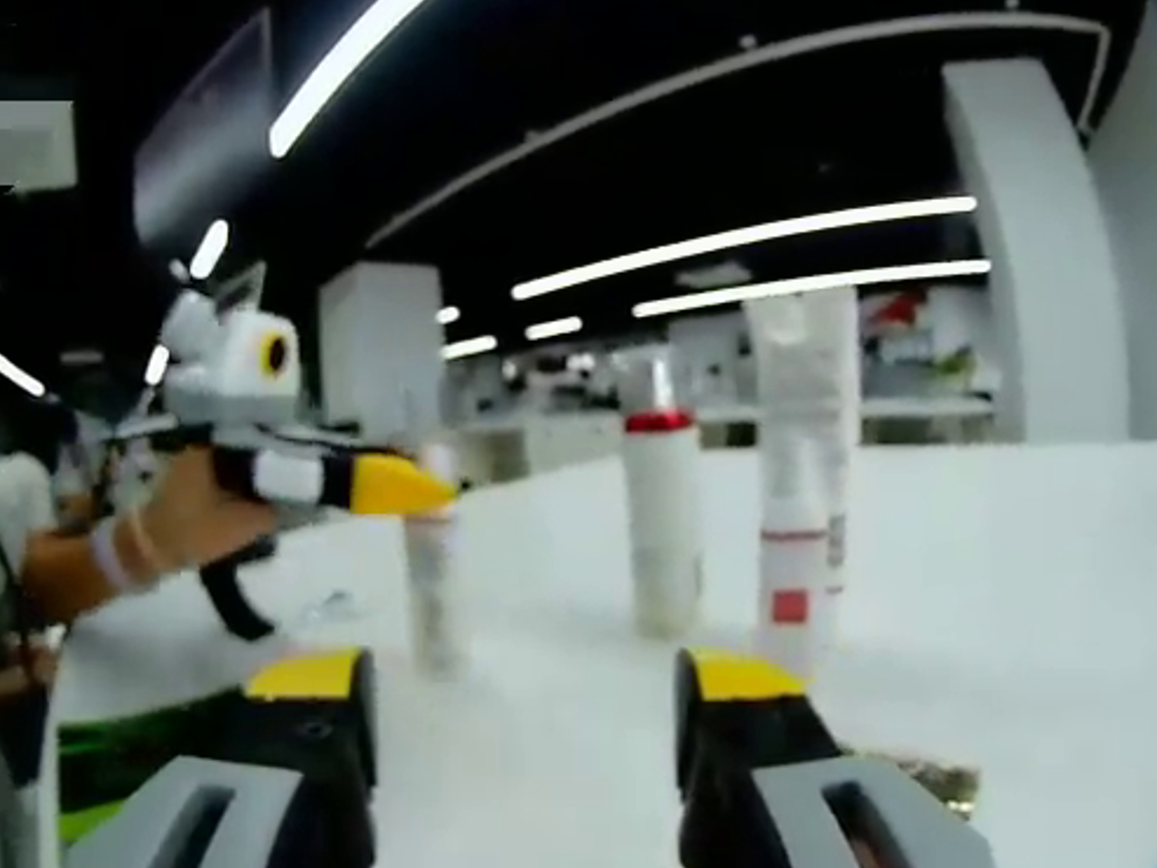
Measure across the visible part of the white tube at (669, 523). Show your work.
True span ~ 4.0 cm
Edges: (630, 523), (698, 523)
Apparent span = 698 - 630 = 68 px
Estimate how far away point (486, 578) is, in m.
0.411
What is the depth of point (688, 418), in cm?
27.6
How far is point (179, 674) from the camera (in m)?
0.234
